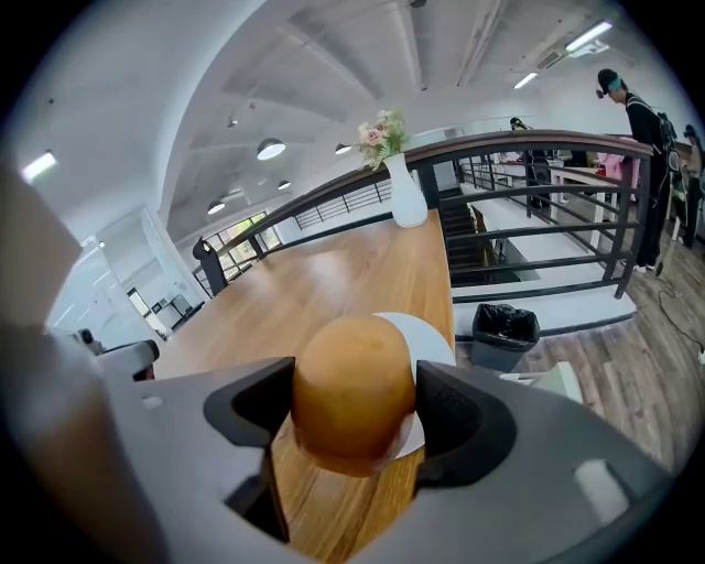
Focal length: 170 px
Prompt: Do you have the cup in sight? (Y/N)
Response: N

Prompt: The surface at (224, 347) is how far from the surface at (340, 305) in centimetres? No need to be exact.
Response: 30cm

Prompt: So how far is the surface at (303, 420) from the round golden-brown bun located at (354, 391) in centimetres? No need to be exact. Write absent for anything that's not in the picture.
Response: 3cm

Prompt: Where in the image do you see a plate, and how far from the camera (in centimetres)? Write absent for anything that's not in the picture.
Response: (431, 342), 16cm

